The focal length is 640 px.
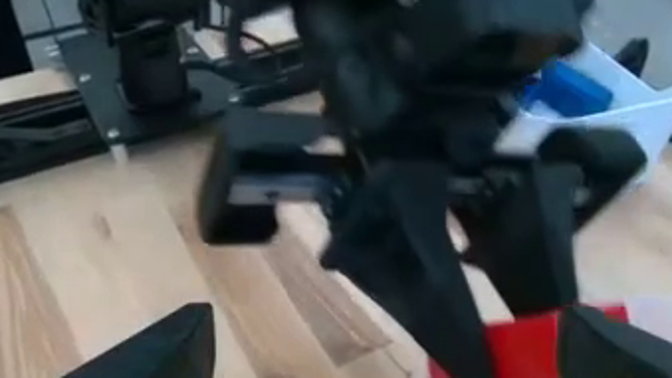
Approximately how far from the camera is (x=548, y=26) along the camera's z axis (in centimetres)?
21.9

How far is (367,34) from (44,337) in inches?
11.08

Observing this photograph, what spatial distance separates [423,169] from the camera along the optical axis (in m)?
0.222

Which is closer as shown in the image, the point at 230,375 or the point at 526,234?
the point at 526,234

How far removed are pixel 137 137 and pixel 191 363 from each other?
1.542 ft

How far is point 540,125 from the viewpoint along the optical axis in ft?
1.441

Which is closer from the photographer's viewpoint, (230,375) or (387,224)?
(387,224)

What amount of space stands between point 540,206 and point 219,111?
37.8 centimetres

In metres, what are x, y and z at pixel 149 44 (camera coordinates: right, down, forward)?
(-0.152, -0.117, 0.526)

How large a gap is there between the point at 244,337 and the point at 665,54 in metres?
2.592

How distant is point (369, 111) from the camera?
0.242 metres

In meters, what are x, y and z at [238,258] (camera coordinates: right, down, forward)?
(-0.068, 0.049, 0.448)

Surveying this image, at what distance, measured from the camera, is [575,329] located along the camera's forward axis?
99 mm

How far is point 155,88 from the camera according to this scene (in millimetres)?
549

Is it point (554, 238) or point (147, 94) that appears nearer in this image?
point (554, 238)

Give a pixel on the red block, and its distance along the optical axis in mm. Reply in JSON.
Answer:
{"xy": [522, 349], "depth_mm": 197}

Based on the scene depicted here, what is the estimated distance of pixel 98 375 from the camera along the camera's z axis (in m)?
0.075

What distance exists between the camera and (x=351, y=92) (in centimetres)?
25.4
